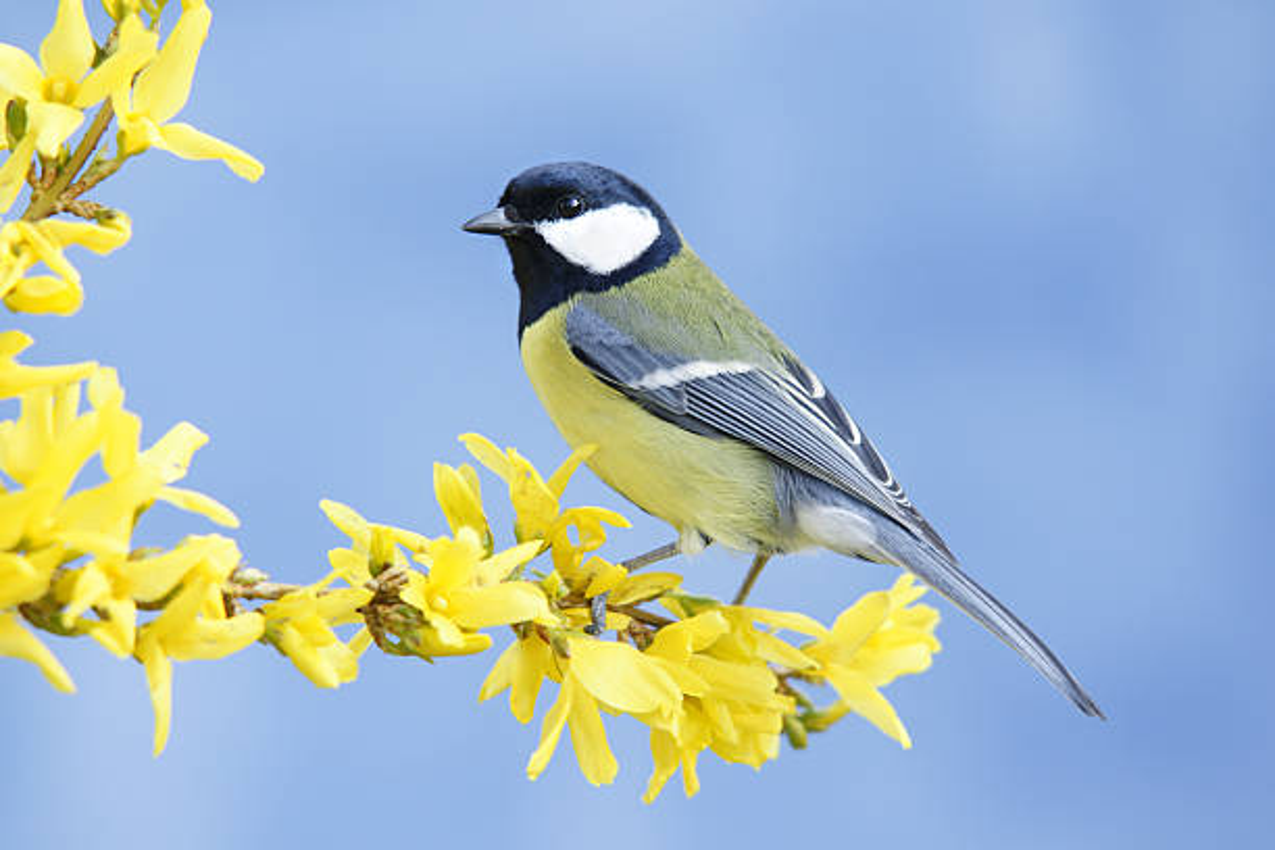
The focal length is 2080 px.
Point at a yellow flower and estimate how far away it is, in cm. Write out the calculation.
Position in the image: (192, 632)
Endpoints: (155, 753), (236, 548)
Span in the image = √((236 − 155)² + (753 − 548)²) = 220 px
Physical span ≈ 3.1 cm
Distance = focal length × physical span / span in the image = 2080 × 3.1 / 220 = 29.3 cm
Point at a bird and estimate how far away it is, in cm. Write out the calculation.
Position in the image: (707, 394)
Endpoints: (488, 213), (1101, 713)
Span in the image = √((1101 − 488)² + (713 − 213)²) = 791 px
Physical span ≈ 15.9 cm
Distance = focal length × physical span / span in the image = 2080 × 15.9 / 791 = 41.8 cm
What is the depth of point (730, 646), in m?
0.339
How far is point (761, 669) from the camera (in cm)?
33.6
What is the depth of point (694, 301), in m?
0.440
